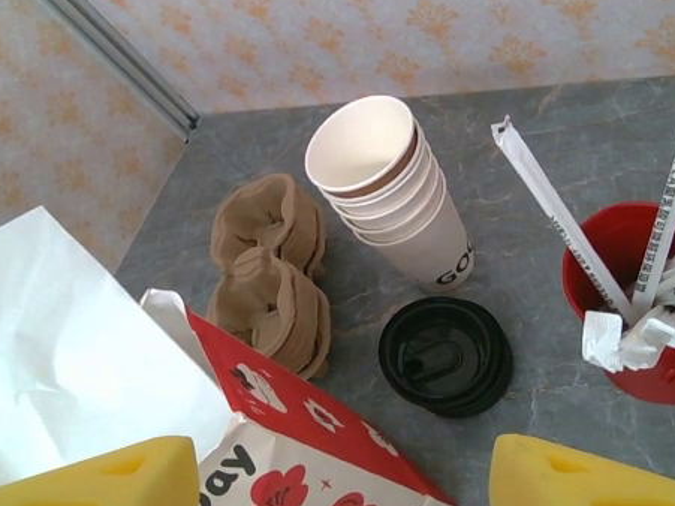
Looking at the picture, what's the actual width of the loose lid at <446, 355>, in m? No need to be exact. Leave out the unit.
0.10

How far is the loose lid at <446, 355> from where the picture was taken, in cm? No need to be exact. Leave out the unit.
45

